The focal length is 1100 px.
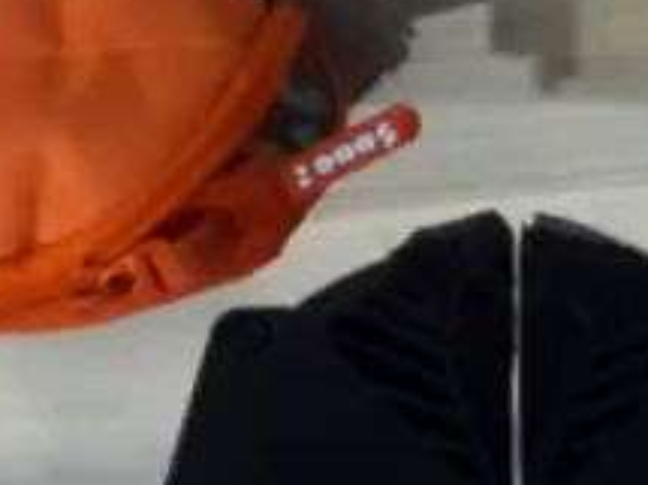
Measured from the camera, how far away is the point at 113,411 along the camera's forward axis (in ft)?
1.242

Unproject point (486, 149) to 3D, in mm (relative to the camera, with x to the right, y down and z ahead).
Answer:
(41, -24, 275)

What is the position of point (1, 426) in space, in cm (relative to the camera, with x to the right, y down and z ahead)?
(-10.6, 6.1, 39.9)

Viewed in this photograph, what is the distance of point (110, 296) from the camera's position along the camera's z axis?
0.700 ft

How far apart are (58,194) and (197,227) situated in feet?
0.082

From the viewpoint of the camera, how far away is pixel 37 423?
392 millimetres

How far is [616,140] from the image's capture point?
26.3 cm

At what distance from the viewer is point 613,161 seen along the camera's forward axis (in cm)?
26.7

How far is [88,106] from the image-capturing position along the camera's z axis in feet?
0.696

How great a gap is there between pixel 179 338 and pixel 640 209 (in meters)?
0.148

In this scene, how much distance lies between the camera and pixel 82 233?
207 millimetres

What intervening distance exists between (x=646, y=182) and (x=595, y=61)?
0.037m

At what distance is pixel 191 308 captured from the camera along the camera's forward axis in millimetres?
339

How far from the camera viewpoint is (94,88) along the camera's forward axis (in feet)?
0.702

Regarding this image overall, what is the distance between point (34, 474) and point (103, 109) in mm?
233

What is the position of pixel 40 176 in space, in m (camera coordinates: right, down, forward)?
(-0.050, -0.012, 0.211)
